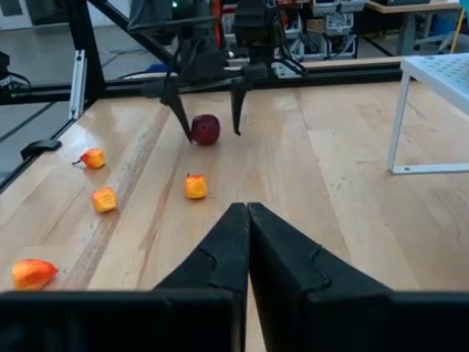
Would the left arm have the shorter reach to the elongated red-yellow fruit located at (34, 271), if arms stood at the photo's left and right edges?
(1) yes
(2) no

(1) yes

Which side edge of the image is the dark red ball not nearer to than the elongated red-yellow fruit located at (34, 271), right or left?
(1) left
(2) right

(1) left

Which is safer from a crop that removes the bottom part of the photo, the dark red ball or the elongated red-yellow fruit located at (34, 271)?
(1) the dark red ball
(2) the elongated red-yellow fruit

(1) the dark red ball

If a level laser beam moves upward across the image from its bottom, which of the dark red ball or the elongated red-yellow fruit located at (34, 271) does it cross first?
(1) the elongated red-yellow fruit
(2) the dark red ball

(1) the elongated red-yellow fruit

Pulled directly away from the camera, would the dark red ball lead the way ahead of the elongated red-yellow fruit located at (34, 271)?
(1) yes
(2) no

(1) yes

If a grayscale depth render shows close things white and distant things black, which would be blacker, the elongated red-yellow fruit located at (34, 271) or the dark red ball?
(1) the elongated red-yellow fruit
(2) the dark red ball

(2) the dark red ball

